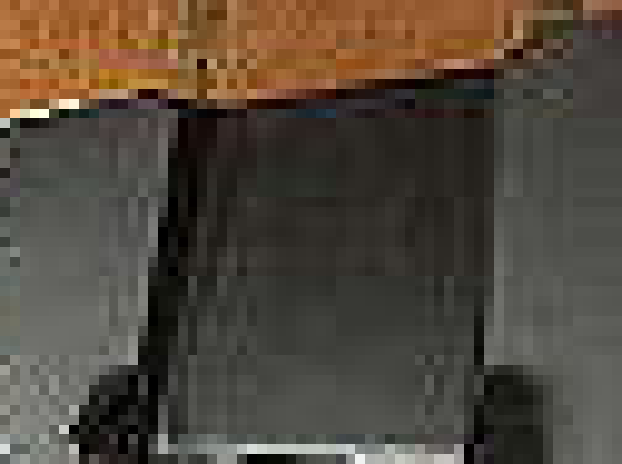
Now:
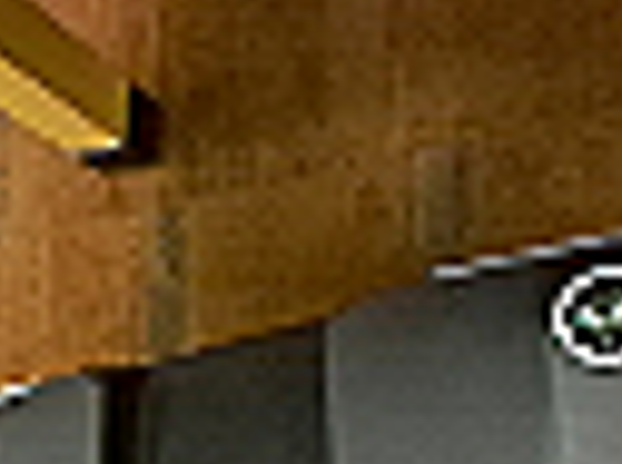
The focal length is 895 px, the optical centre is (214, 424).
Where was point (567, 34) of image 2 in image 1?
out of view
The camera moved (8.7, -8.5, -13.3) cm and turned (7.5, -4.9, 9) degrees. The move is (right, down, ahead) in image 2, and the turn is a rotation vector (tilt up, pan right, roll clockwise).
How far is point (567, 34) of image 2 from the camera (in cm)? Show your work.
In image 1: out of view, so can't triangulate
Estimated depth ≈ 80.2 cm
